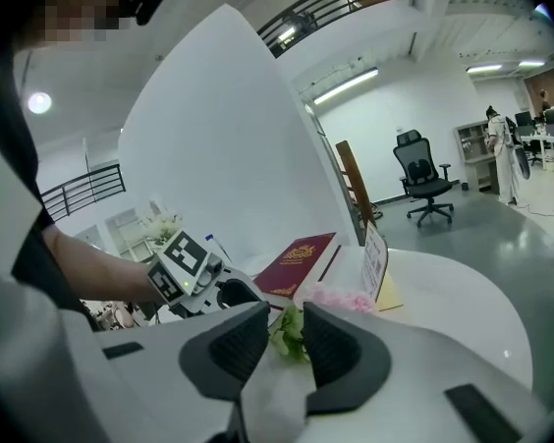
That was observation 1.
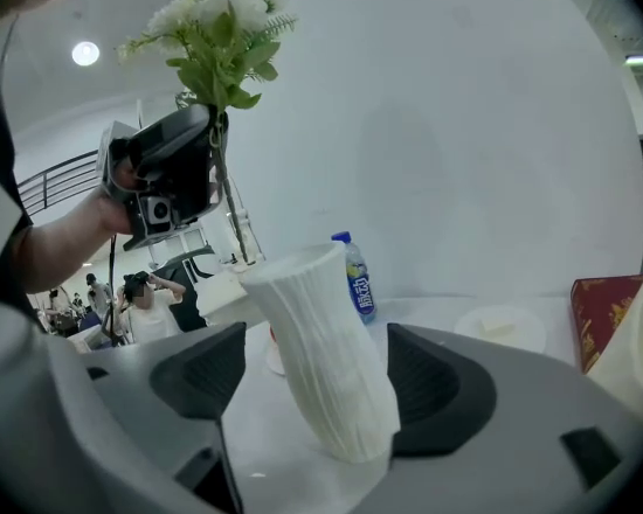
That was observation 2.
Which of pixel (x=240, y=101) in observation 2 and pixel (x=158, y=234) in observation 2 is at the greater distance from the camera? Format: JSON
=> {"answer": "pixel (x=158, y=234) in observation 2"}
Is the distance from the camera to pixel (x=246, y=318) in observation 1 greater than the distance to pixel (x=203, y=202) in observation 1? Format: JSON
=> {"answer": false}
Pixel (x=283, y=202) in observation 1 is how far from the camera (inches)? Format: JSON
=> {"answer_in": 22.6}
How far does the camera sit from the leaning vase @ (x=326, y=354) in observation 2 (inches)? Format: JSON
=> {"answer_in": 4.4}
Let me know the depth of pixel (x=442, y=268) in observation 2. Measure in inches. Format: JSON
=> {"answer_in": 14.2}
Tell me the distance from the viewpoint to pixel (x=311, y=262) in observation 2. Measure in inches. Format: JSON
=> {"answer_in": 4.1}
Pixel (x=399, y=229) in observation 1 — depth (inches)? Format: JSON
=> {"answer_in": 65.6}
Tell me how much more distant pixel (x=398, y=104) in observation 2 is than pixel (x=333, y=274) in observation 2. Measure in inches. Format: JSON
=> {"answer_in": 6.4}
